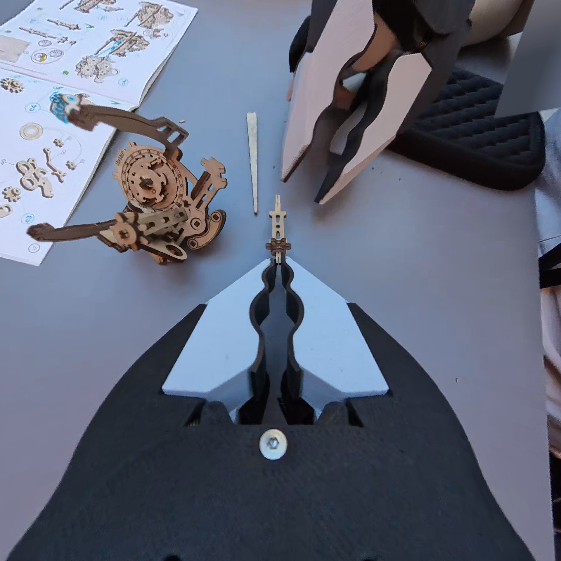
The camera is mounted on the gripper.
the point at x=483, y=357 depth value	16.5 cm.
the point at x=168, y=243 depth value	13.8 cm.
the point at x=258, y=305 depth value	9.9 cm.
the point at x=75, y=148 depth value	17.6 cm.
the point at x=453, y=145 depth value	20.4 cm.
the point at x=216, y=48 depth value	23.9 cm.
